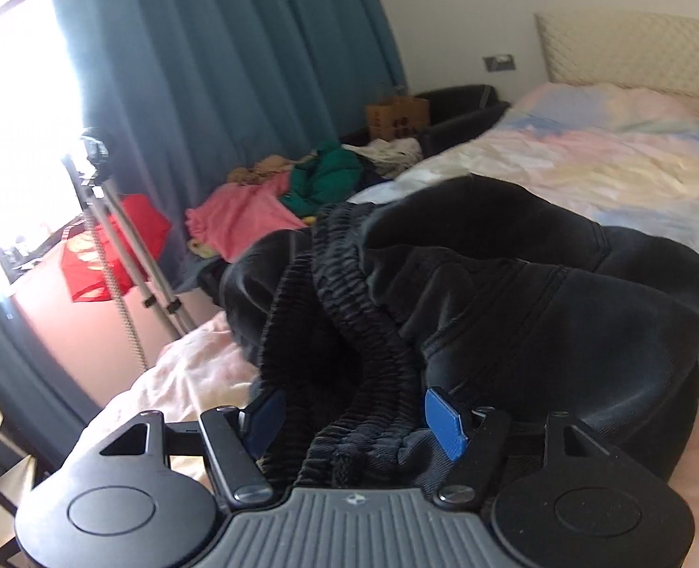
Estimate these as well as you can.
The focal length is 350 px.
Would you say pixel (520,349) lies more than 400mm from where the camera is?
No.
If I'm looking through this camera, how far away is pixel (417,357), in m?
0.192m.
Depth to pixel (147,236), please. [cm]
100.2cm.
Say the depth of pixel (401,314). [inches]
7.8in.
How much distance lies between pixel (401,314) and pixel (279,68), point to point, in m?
1.667m.
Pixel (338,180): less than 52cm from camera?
No.
